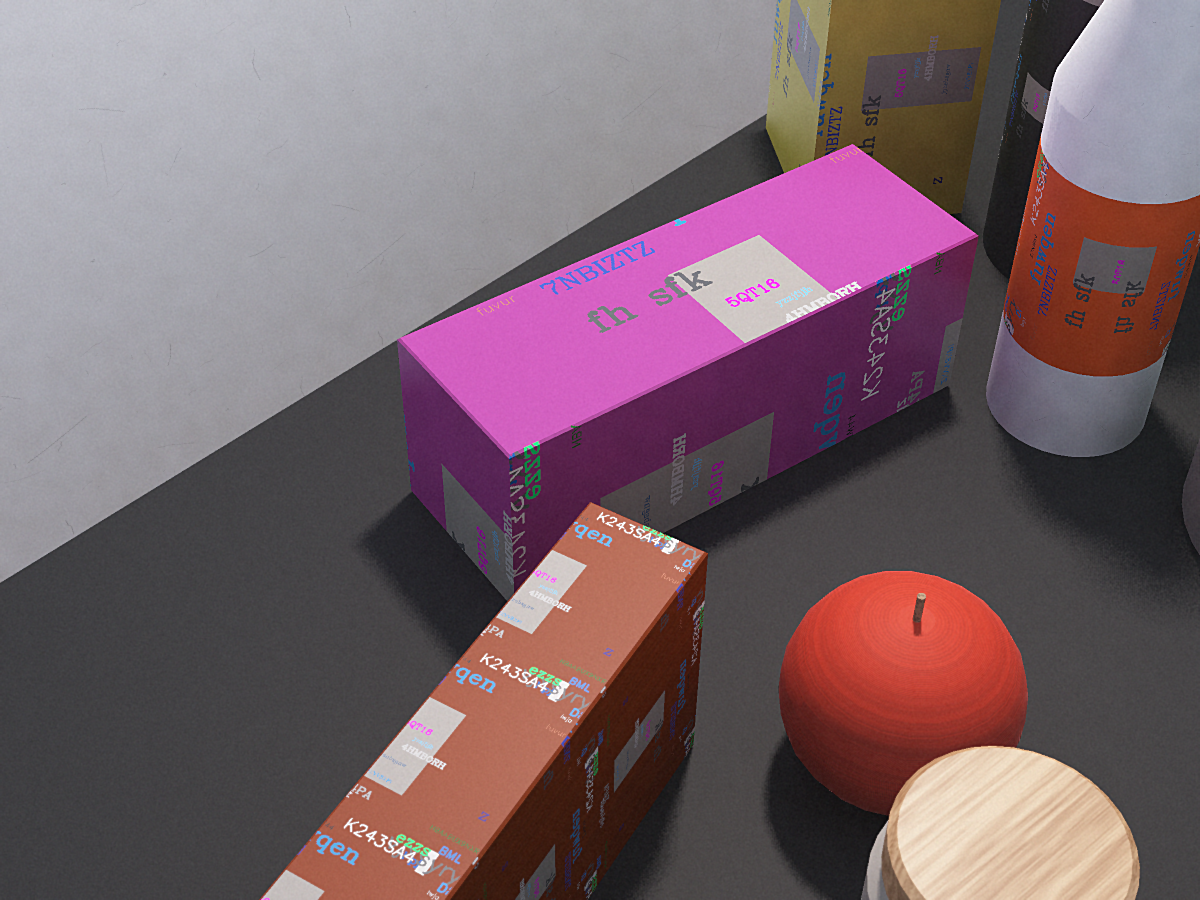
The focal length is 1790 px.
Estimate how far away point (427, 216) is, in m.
1.251
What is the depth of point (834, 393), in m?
0.639
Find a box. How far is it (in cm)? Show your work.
Pixel: (684, 361)
Edges: (411, 487), (977, 240)
Size in the image = √((977 - 411)² + (487 - 240)²) = 618 px
Physical size ≈ 21.9 cm
Distance from the camera = focal length · physical size / size in the image = 1790 · 21.9 / 618 = 63.4 cm
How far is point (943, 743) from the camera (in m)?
0.502
